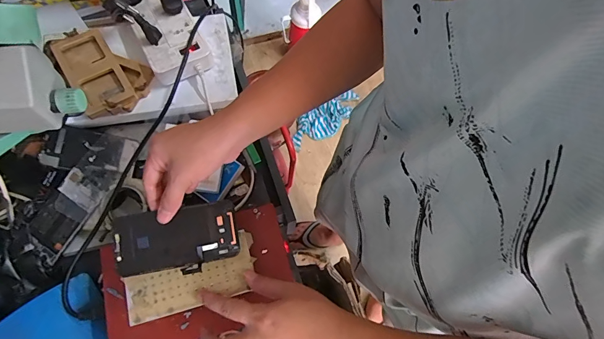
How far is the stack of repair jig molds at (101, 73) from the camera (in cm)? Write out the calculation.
Edges: (81, 32), (129, 112)
True size across the line of sight ≈ 15.8 cm
Apparent size = √((129 − 81)² + (112 − 32)²) = 93 px
Focal length ≈ 350 px
Depth = focal length × true size / apparent size = 350 × 15.8 / 93 = 59.5 cm
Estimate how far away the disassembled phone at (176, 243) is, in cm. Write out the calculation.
Edges: (114, 249), (238, 230)
True size across the line of sight ≈ 15.3 cm
Apparent size = √((238 − 114)² + (249 − 230)²) = 125 px
Depth = focal length × true size / apparent size = 350 × 15.3 / 125 = 42.8 cm
